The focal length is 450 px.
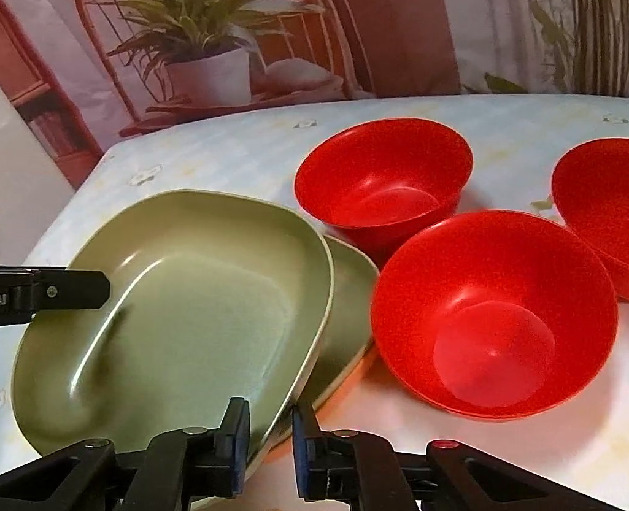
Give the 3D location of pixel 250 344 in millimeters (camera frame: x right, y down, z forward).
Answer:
(-26, 36, 183)

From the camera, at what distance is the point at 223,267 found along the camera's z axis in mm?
211

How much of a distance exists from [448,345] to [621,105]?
323 millimetres

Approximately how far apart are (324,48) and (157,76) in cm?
27.4

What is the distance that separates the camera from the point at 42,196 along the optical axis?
3.356ft

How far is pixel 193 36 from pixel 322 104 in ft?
0.734

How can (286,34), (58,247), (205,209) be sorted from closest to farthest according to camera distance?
(205,209)
(58,247)
(286,34)

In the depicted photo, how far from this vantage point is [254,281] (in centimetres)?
20.2

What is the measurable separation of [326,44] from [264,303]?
0.443 metres

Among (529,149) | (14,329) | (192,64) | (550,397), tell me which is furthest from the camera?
(192,64)

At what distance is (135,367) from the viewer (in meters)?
0.187

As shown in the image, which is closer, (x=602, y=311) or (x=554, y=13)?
(x=602, y=311)

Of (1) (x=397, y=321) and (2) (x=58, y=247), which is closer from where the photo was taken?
(1) (x=397, y=321)

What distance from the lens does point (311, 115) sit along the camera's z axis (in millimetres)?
486

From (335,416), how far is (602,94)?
0.469 meters

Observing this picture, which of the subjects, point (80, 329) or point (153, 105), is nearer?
point (80, 329)

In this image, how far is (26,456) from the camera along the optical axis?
0.271m

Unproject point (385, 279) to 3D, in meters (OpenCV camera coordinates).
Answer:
(0.035, 0.011, 0.226)

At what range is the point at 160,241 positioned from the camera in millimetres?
221

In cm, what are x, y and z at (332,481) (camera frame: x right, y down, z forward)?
(0.5, 4.8, 9.1)

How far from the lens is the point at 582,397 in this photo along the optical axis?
0.646ft

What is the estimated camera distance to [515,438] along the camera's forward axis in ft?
0.643

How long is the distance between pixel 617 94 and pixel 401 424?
456mm
